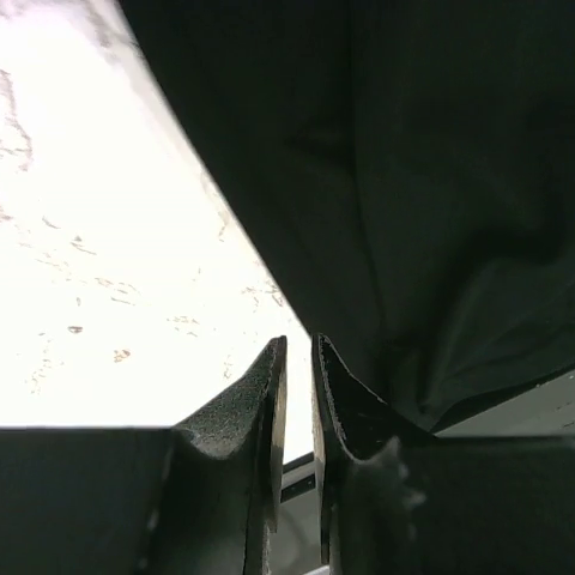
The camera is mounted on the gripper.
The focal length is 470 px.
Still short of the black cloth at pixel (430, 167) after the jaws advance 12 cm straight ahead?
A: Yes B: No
B
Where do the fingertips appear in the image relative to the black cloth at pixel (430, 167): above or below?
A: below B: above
A
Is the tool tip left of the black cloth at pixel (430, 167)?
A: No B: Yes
B
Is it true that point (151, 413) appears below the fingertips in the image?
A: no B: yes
B
